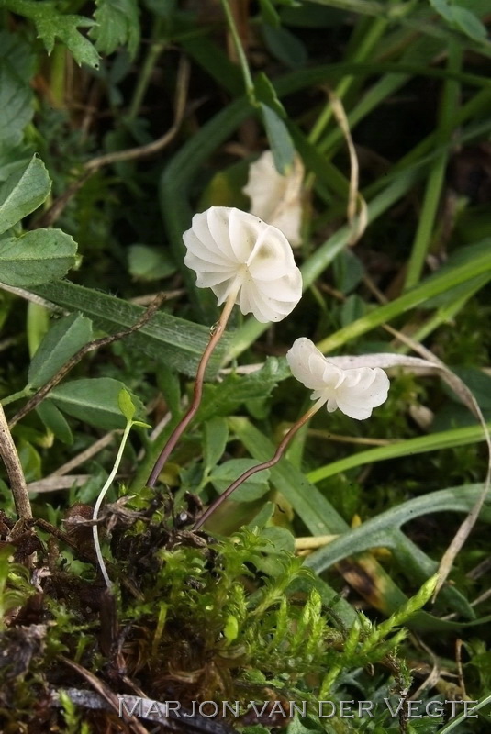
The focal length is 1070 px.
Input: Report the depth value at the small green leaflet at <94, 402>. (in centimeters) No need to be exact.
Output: Approximately 10 centimeters.
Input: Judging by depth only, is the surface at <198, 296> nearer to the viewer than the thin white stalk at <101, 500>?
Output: nope
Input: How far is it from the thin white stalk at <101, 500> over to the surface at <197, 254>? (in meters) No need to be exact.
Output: Roughly 0.02 meters.
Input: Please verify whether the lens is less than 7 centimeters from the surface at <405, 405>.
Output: nope
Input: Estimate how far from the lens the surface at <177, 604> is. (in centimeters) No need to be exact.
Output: That's 9 centimeters.
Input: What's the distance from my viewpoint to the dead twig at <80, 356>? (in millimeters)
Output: Around 100 millimeters.
